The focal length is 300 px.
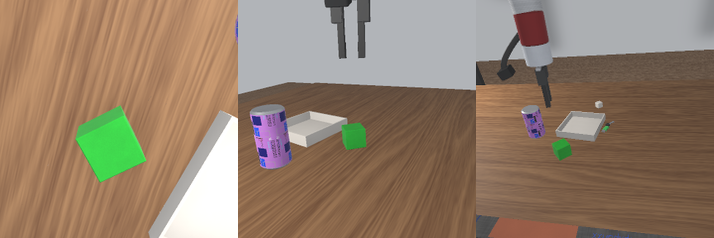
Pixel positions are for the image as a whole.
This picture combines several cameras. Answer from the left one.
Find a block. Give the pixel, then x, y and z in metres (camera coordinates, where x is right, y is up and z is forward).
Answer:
(110,144), at (-0.008, -0.022, 0.261)

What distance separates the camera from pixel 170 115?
30.7 centimetres

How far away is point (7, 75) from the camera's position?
28.8cm

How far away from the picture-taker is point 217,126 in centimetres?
29.7

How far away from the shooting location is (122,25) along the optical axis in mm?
284

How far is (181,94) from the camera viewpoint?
0.303 meters

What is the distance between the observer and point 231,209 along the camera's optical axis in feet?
1.095
